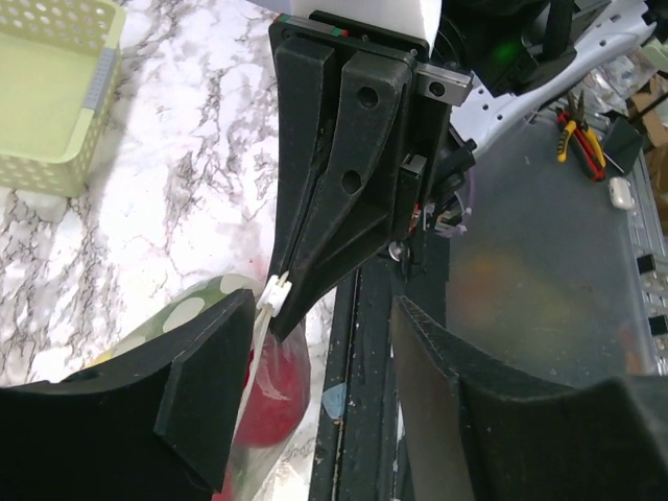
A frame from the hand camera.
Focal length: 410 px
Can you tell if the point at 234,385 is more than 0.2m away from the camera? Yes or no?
no
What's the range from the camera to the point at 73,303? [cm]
39.0cm
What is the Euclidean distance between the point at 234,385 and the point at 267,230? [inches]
14.7in
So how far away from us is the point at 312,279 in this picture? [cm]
18.7cm
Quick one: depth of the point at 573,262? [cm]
65.0cm
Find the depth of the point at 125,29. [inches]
20.6in
